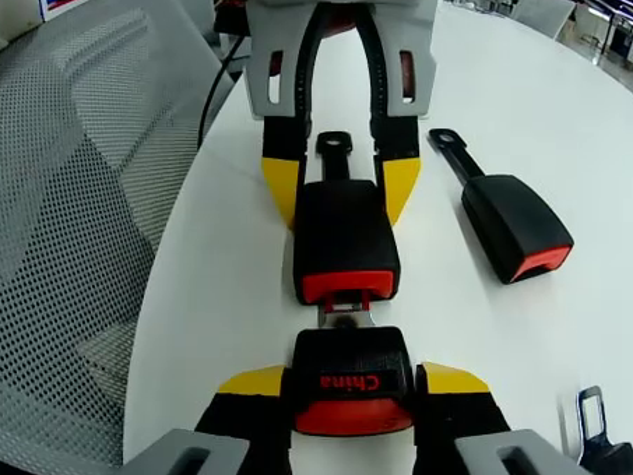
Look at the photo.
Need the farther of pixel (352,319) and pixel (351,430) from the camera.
pixel (352,319)

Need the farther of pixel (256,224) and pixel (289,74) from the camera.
pixel (256,224)

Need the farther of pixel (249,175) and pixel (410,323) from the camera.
pixel (249,175)

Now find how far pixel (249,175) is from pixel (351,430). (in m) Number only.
0.192

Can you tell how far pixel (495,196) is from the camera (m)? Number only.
0.160

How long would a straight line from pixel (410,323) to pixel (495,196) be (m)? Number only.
0.096

